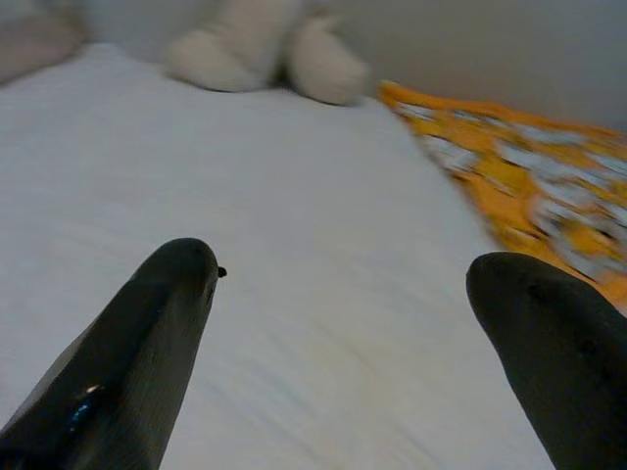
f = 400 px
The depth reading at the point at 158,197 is 50 centimeters.
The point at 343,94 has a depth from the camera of 97 centimeters.
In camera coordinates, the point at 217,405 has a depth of 29 centimeters.
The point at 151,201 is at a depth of 49 centimeters.
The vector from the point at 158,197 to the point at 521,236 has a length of 50 centimeters.
